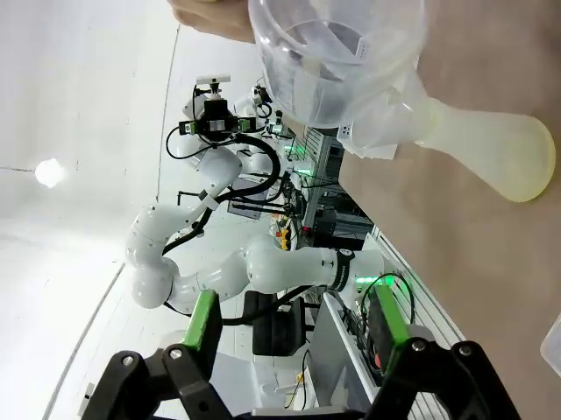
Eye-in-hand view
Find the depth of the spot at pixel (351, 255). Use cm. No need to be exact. Maybe 87 centimeters.
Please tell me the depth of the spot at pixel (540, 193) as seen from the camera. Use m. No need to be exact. The spot at pixel (540, 193) sits about 0.28 meters away.
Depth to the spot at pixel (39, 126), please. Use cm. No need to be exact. 402 centimeters or so.
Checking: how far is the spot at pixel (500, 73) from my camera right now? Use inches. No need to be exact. Estimated at 13 inches.
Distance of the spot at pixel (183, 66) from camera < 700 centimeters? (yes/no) Yes.
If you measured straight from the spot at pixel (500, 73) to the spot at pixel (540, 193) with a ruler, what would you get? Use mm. My estimate is 188 millimeters.
